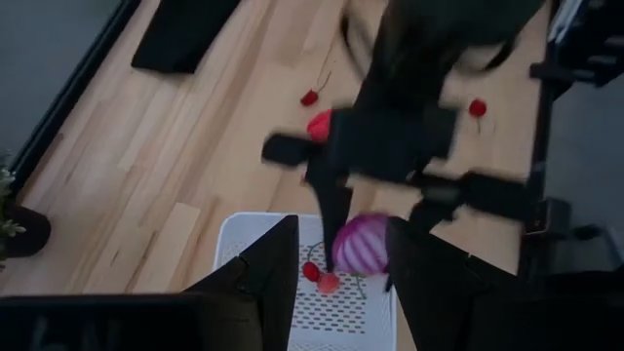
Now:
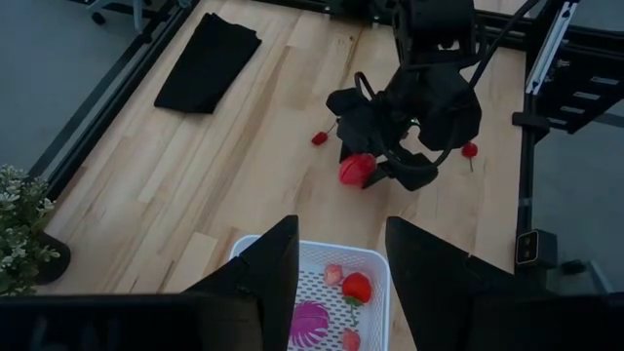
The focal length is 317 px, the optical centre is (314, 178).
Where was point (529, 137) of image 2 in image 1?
[548, 93]
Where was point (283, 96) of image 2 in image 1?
[271, 51]
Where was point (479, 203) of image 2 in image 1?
[485, 168]
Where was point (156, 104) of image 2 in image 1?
[133, 64]
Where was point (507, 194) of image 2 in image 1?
[518, 158]
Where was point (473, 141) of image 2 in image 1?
[482, 97]
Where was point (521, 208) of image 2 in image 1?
[533, 173]
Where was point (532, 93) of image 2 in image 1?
[555, 40]
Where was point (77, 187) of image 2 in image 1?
[55, 155]
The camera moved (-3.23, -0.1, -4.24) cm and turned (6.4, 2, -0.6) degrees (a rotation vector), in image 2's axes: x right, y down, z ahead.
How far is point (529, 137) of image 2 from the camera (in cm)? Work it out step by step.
Match in image 1: (548, 93)
Lens distortion: small
Corrected for the turn = (548, 93) rotated by (-6.4, -2, 0.6) degrees = (527, 134)
Shift in y = 134 − 137 = -3 px, too small to triangulate
Estimated depth ≈ 54.6 cm
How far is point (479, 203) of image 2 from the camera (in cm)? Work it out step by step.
Match in image 1: (485, 168)
Lens distortion: small
Corrected for the turn = (485, 168) rotated by (-6.4, -2, 0.6) degrees = (471, 205)
Shift in x = 471 − 479 = -8 px, too small to triangulate
Estimated depth ≈ 49.7 cm
